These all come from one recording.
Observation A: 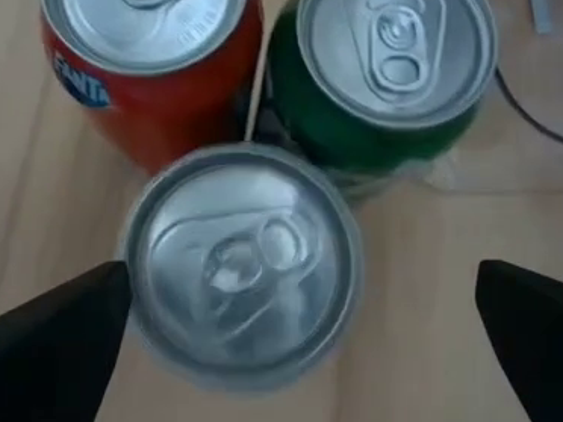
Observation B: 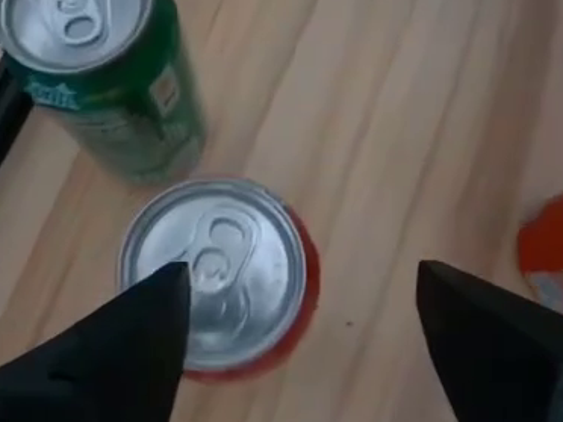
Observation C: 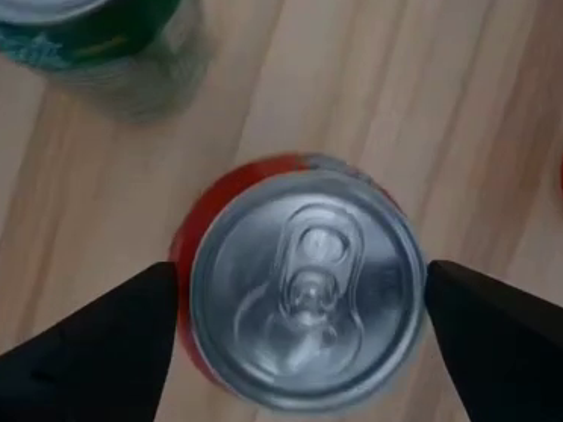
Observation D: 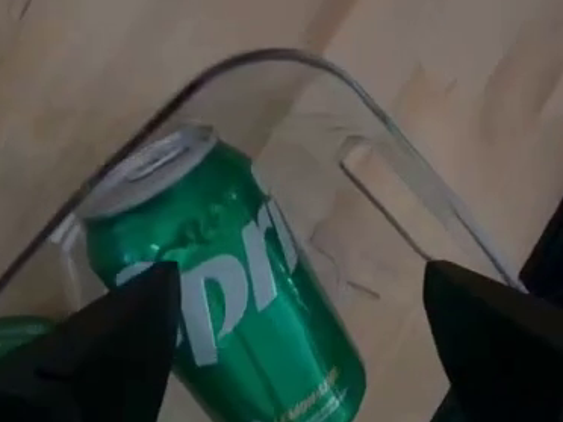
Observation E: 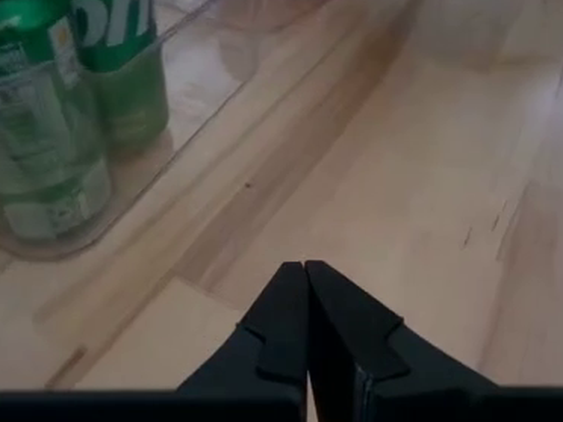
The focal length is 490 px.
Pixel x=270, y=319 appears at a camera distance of 7.5 cm.
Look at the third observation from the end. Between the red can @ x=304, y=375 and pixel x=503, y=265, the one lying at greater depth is pixel x=503, y=265.
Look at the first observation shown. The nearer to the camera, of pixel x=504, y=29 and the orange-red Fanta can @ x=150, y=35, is the orange-red Fanta can @ x=150, y=35.
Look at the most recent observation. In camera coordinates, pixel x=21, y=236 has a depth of 22.0 cm.
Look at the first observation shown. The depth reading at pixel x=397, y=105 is 12.5 cm.
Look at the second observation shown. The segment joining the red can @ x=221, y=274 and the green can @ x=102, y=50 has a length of 8.2 cm.
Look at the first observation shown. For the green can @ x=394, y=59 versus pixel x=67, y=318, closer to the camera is pixel x=67, y=318.
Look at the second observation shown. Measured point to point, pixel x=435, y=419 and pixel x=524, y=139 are 15.7 cm apart.
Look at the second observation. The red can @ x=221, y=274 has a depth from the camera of 13.6 cm.
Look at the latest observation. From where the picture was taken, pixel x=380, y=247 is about 25.3 cm away.
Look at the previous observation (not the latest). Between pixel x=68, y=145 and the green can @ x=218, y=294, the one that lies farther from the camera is pixel x=68, y=145.
